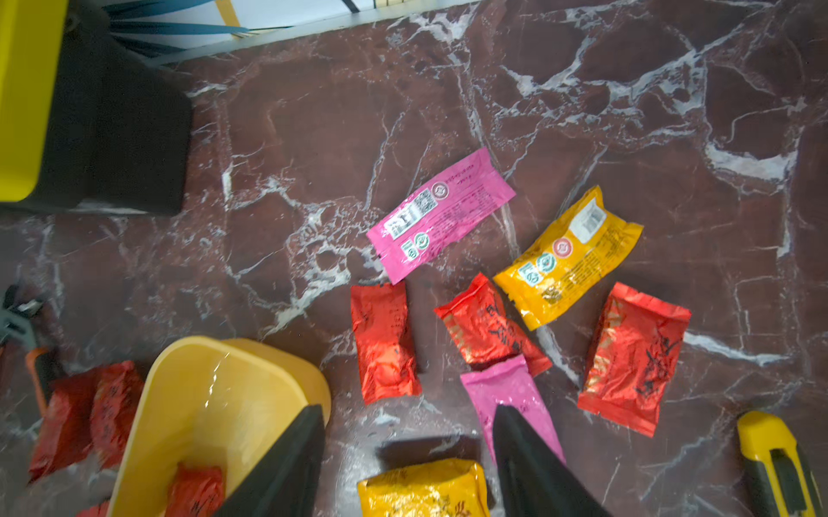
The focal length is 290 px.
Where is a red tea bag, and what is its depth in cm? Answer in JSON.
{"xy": [642, 325], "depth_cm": 22.8}
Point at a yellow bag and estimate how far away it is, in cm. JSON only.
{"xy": [588, 241], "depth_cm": 23.4}
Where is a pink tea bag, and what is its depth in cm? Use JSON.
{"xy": [458, 198], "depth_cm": 26.4}
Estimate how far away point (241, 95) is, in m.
0.35
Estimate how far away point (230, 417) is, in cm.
30.7
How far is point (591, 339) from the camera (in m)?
0.26
